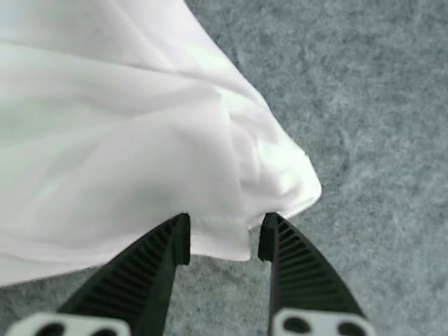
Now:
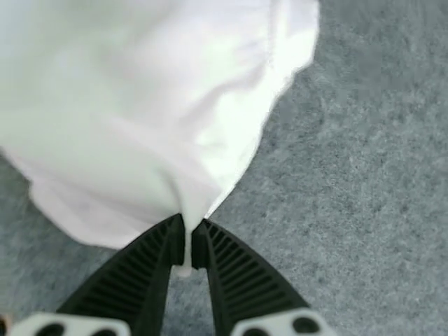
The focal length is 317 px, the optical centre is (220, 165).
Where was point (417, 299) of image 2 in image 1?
out of view
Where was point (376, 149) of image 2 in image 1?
[433, 199]
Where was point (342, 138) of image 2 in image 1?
[379, 188]
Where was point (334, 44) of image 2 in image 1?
[356, 44]
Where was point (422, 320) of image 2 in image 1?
out of view
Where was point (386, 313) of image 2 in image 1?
out of view
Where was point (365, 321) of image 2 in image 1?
out of view
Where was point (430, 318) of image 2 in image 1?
out of view
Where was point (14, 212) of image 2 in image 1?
out of view
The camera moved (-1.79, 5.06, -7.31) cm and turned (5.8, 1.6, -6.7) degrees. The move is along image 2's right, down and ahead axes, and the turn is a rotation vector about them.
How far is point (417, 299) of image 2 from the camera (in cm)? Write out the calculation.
In image 1: out of view, so can't triangulate
Estimated depth ≈ 21.6 cm
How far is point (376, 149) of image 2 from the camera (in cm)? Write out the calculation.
In image 1: (433, 199)
Lens distortion: small
Without the rotation = (433, 199) rotated by (-5.8, -1.6, 6.7) degrees = (417, 255)
Shift in y = 255 - 149 = 106 px
Pixels from centre = 255 - 165 = 90 px
Depth = (focal length × move down - pixels from centre × move ahead) / shift = (317 × 5.06 - 90 × (-7.31)) / 106 = (1604.02 - (-657.9)) / 106 = 2261.92 / 106 = 21.3 cm
